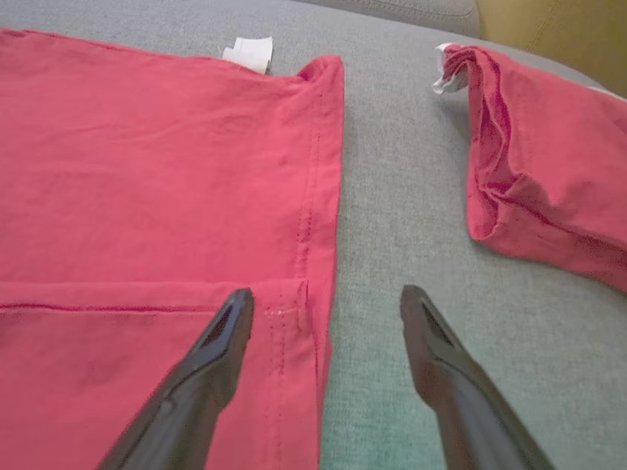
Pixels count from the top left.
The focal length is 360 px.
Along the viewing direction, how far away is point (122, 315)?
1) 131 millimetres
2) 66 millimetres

1)

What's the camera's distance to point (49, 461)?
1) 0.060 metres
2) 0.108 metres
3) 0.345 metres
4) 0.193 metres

2)

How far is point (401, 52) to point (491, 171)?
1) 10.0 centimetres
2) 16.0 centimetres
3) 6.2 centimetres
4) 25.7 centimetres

2)

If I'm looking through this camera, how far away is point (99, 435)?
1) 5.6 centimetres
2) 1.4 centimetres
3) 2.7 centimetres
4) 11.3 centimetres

4)

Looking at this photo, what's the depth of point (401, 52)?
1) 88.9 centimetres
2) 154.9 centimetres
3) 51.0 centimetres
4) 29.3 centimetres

4)

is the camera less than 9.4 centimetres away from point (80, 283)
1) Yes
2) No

2)

